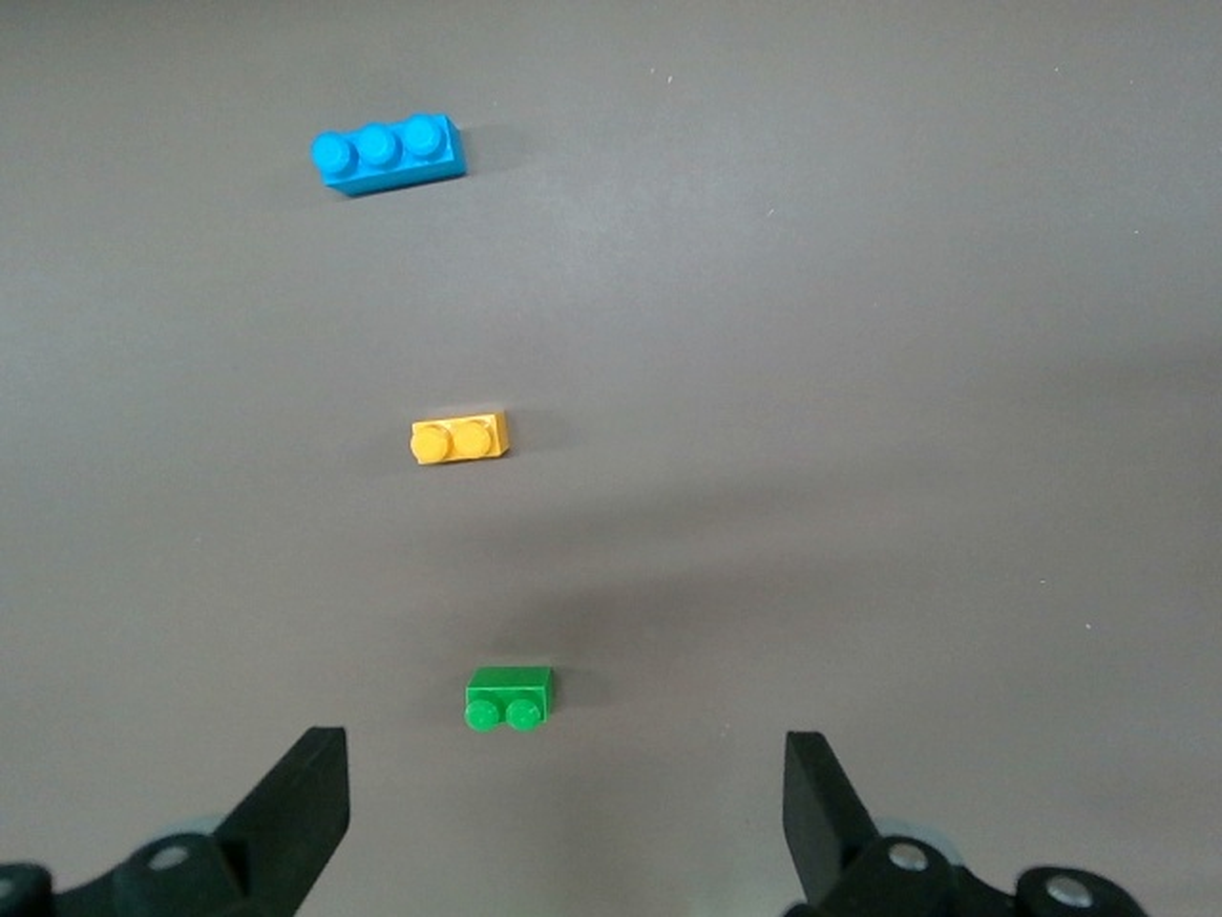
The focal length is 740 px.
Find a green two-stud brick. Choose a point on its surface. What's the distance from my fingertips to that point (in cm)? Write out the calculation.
Where the fingertips would meet: at (570, 746), depth: about 16.4 cm
Green two-stud brick: at (508, 700), depth: about 57.6 cm
Ahead = object depth - fingertip depth = 57.6 - 16.4 = 41.2 cm
Right of the fingertips: about -7.4 cm
Down from the fingertips: about 12.0 cm
Distance = sqrt(ahead^2 + right^2 + down^2) = sqrt(41.2^2 + (-7.4)^2 + 12.0^2) = 43.5 cm
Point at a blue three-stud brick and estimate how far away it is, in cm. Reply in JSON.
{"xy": [388, 153], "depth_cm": 50.4}
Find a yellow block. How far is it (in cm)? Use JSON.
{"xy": [459, 440], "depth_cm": 53.7}
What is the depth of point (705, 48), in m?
0.527
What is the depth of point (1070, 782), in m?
0.618
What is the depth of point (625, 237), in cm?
55.1
